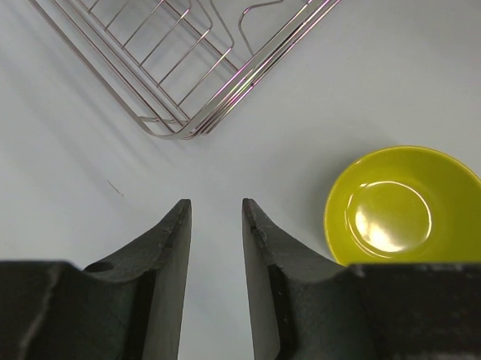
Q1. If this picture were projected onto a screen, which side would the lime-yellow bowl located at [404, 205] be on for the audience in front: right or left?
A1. Right

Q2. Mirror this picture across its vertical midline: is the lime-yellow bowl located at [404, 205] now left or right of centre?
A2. Left

